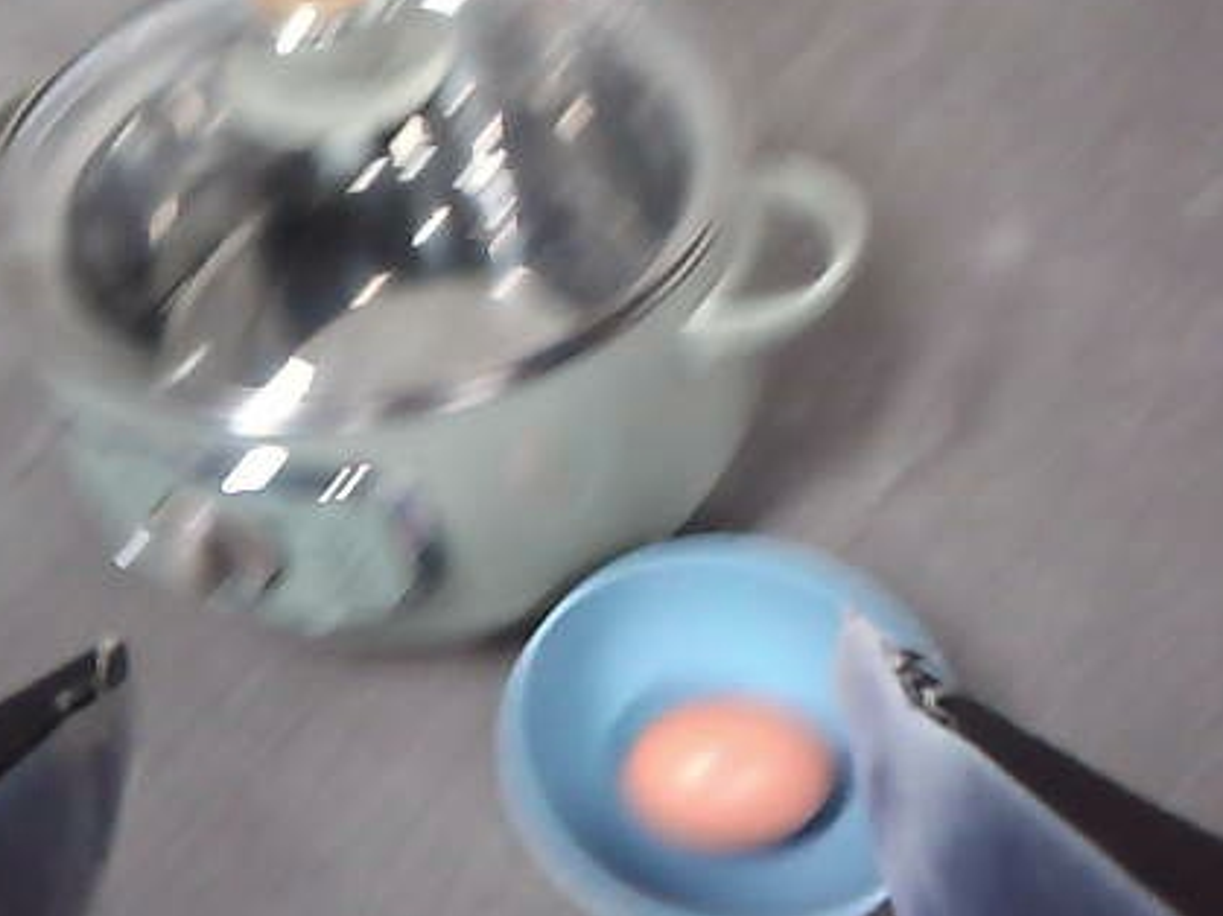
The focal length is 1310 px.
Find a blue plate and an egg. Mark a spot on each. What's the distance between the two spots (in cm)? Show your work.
Blue plate: at (693, 616), depth ≈ 40.9 cm
Egg: at (731, 774), depth ≈ 37.3 cm
Offset in the image plane ≈ 4.0 cm
Depth offset = 40.9 − 37.3 = 3.6 cm
Distance = √(offset in the image plane² + depth offset²) = √(4.0² + 3.6²) = 5.4 cm
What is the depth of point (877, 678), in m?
0.125
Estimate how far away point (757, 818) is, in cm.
37.1
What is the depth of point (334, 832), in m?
0.415
